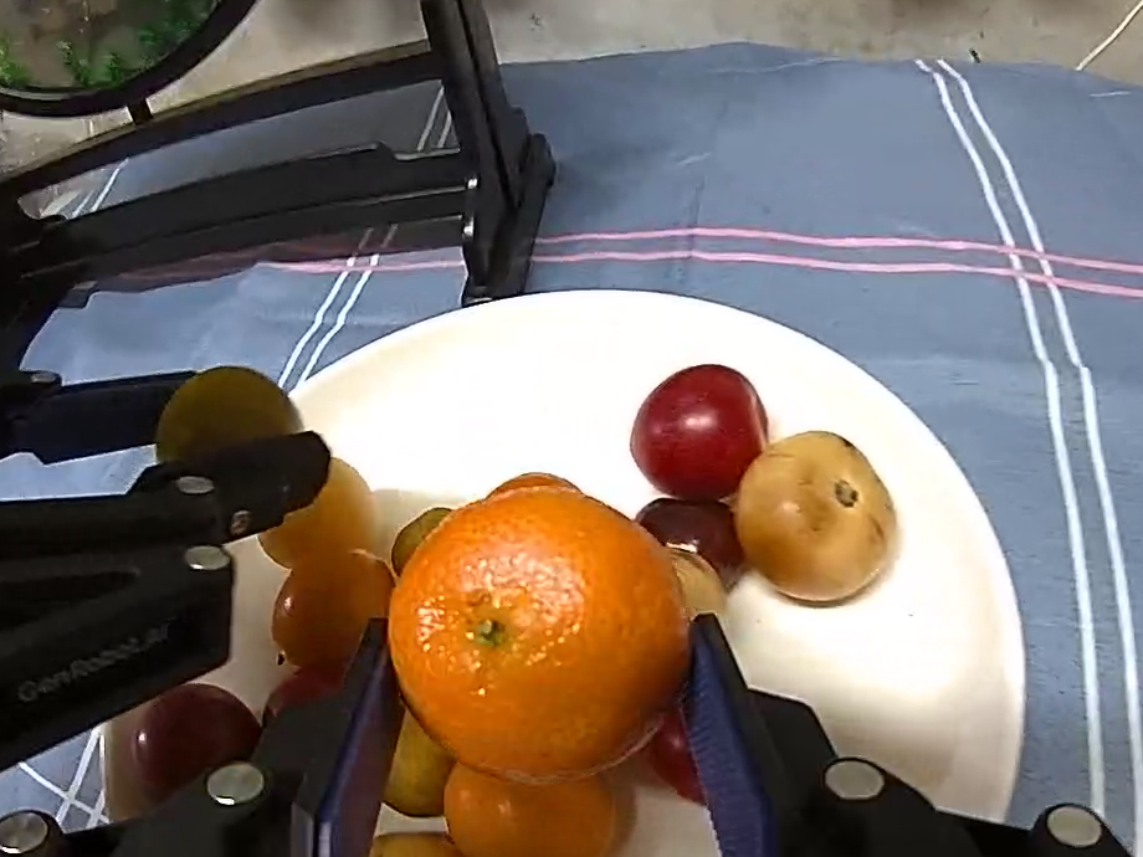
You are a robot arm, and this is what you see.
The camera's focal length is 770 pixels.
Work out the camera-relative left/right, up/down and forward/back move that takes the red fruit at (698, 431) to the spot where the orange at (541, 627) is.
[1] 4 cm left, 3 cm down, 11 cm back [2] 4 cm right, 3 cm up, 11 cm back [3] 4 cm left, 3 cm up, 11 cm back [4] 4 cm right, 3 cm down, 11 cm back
1

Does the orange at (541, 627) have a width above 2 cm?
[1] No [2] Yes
2

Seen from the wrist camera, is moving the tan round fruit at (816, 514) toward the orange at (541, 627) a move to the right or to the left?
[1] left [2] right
1

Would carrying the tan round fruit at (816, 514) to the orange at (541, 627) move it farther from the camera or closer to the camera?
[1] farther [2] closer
2

